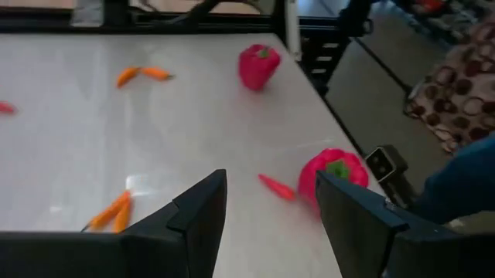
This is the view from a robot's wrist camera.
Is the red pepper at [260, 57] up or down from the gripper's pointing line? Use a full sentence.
In the tool frame, the vertical direction toward the red pepper at [260, 57] is up.
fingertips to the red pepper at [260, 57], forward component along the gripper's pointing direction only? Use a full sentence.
The forward distance from the fingertips along the approach axis to the red pepper at [260, 57] is 35.5 centimetres.
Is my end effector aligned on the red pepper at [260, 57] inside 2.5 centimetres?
no
